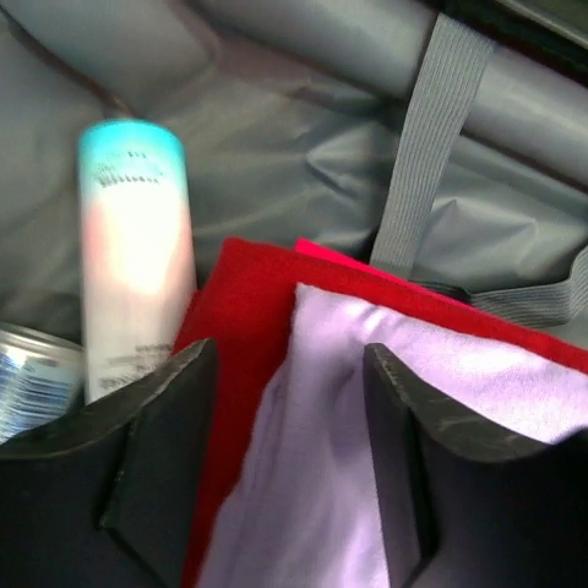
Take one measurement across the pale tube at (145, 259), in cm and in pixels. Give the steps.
Physical size ≈ 4.2 cm
Edges: (82, 261), (192, 259)
Apparent size = √((192 - 82)² + (261 - 259)²) = 110 px
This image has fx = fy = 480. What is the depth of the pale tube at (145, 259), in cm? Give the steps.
Depth = focal length · physical size / apparent size = 480 · 4.2 / 110 = 18.3 cm
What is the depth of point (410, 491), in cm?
8.3
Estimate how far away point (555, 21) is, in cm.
14.8
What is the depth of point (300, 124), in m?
0.209
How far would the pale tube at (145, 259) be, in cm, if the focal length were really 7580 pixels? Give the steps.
Depth = focal length · physical size / apparent size = 7580 · 4.2 / 110 = 289.4 cm
